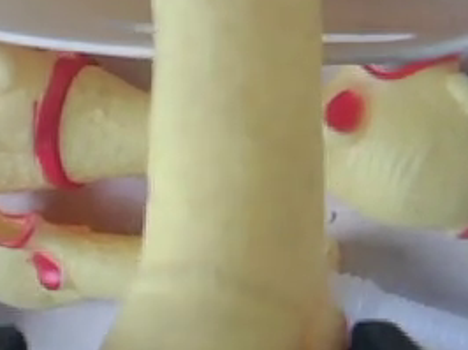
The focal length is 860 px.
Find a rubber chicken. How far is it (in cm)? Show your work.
Location: (426, 155)
Opposite edges: (431, 230), (460, 65)
Size in the image = sqrt((460 - 431)^2 + (230 - 65)^2) = 168 px
Physical size: about 5.1 cm
Distance from the camera = focal length * physical size / size in the image = 860 * 5.1 / 168 = 26.1 cm
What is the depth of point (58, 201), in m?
0.34
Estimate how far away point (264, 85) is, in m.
0.12
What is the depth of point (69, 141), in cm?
28.4
